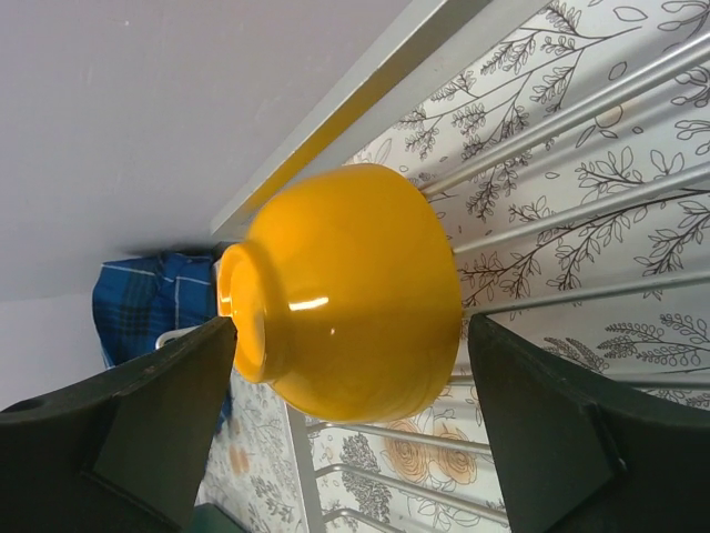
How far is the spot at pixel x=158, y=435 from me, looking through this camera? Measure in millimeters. 93
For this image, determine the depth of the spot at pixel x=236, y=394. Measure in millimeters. 506
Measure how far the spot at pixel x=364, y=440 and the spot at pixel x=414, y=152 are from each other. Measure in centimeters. 18.9
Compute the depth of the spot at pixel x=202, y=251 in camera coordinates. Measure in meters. 0.568
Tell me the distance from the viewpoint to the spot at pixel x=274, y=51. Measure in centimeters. 21.4
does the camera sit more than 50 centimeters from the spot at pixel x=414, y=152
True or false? false
